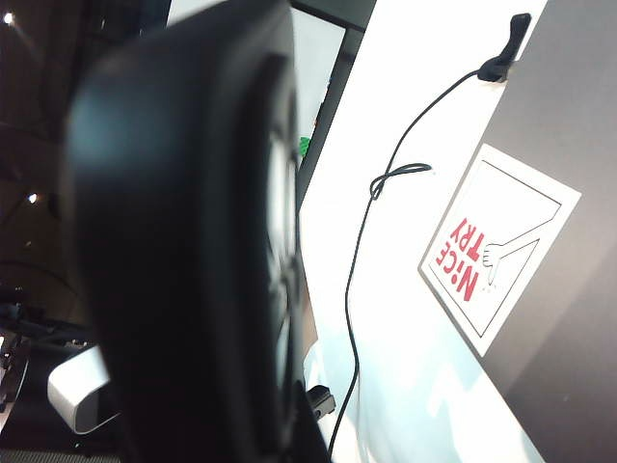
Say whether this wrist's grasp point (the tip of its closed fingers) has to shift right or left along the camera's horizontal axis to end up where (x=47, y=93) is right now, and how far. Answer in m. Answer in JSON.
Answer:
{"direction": "left", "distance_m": 2.337}

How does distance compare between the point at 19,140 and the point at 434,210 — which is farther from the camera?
the point at 19,140

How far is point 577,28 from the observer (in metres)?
0.217

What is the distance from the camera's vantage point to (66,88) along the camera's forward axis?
391.4 cm

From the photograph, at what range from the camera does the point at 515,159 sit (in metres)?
0.236

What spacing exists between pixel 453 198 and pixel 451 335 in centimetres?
8.9

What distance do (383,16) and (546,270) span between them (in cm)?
58.1

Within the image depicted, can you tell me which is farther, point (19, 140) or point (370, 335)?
point (19, 140)

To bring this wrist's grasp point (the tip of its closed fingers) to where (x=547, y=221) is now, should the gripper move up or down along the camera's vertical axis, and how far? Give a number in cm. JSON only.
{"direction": "up", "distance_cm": 4.1}

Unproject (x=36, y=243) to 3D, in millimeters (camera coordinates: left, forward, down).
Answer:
(2608, 4136, 126)

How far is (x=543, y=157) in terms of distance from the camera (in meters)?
0.216

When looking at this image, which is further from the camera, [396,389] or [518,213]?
[396,389]

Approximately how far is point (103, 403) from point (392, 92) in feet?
1.495

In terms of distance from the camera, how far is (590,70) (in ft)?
0.660

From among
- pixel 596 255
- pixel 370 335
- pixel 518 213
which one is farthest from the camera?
pixel 370 335

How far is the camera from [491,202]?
246mm

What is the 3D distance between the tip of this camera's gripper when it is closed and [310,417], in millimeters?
14

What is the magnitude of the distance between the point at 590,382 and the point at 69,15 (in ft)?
15.138

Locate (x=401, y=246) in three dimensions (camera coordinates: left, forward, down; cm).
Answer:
(-7.8, 38.9, 1.5)

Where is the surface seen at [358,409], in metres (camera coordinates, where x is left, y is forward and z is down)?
(-0.038, 0.383, 0.156)

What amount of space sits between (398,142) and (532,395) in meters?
0.327

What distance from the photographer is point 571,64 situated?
0.706ft

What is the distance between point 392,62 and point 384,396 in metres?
0.408

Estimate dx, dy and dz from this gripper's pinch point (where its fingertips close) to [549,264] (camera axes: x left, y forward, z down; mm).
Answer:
(-112, 98, -22)

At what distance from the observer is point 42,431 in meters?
0.248

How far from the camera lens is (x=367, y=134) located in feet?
1.895

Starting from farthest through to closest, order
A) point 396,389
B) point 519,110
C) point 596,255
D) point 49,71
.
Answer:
point 49,71 > point 396,389 > point 519,110 > point 596,255
